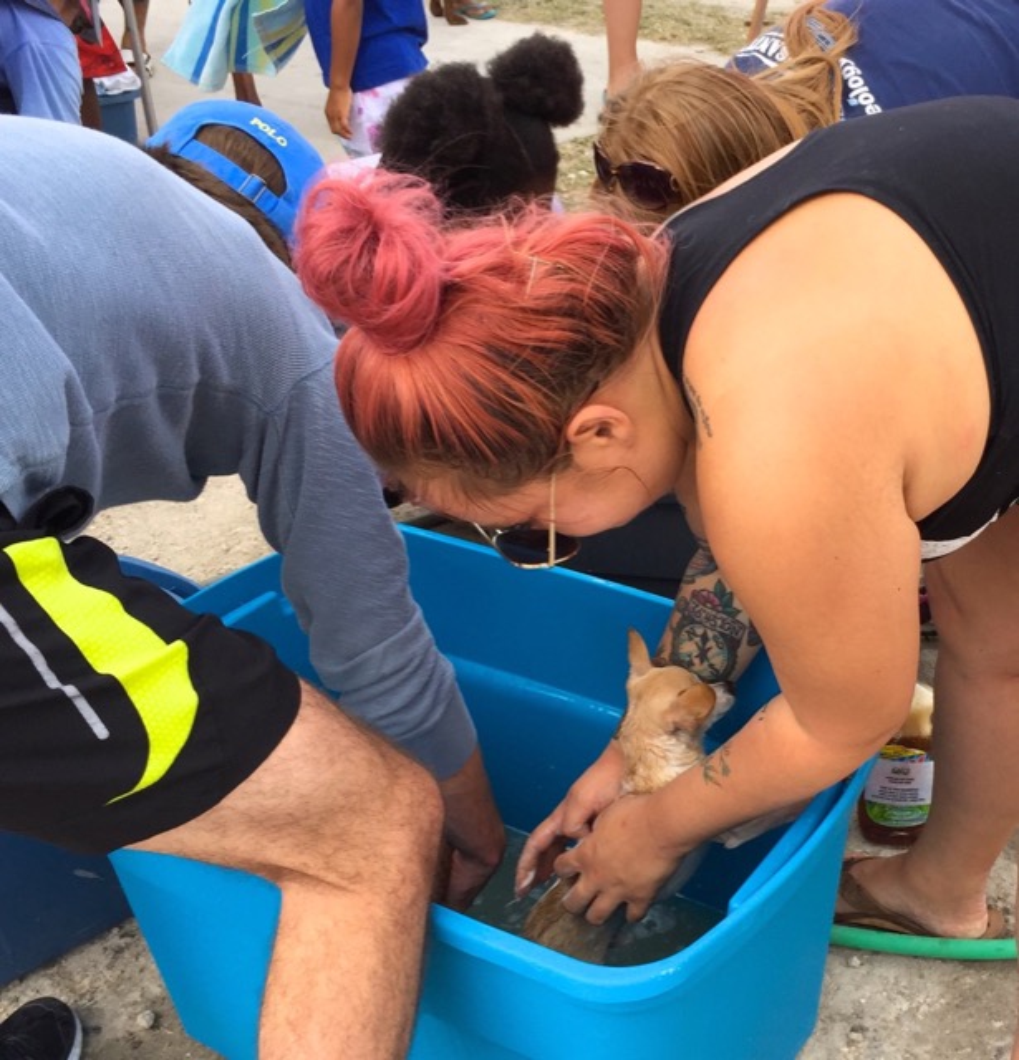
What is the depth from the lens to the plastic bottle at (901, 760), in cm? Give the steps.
Edge pixels: (930, 687), (878, 846)
Real size parallel to the image plane ≈ 21.3 cm
Apparent size = √((930 − 878)² + (846 − 687)²) = 167 px
Focal length ≈ 1210 px
Depth = focal length × real size ÷ apparent size = 1210 × 21.3 ÷ 167 = 154.3 cm
